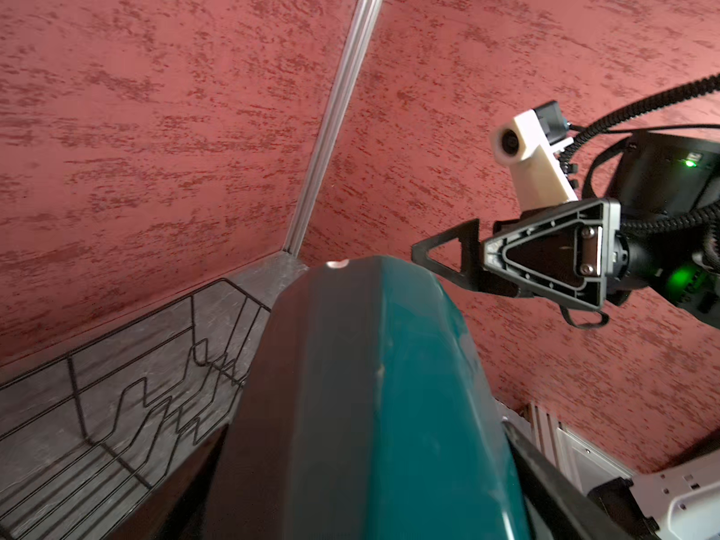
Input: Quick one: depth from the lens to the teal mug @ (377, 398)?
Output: 6.8 cm or so.
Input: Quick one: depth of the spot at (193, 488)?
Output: 7.8 cm or so.
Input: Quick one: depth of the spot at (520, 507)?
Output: 6.9 cm or so.
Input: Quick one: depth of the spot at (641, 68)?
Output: 50.4 cm or so.
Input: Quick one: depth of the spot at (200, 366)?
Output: 46.6 cm or so.
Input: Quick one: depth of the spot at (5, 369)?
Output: 36.1 cm or so.
